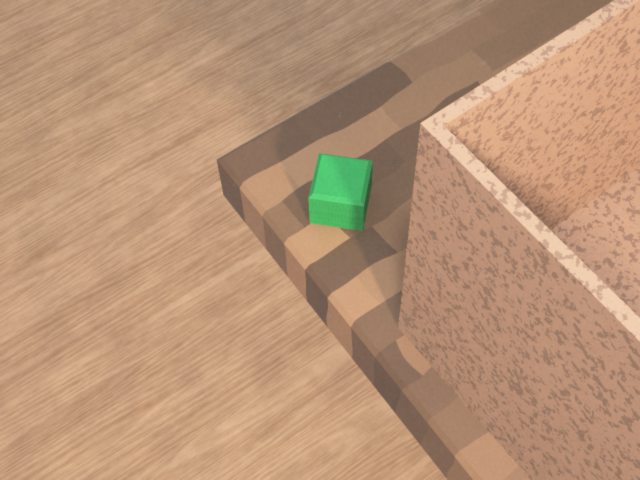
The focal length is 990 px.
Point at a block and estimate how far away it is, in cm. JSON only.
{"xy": [340, 191], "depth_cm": 35.9}
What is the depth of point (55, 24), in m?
1.585
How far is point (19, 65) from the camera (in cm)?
154.3
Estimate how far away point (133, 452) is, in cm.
122.6
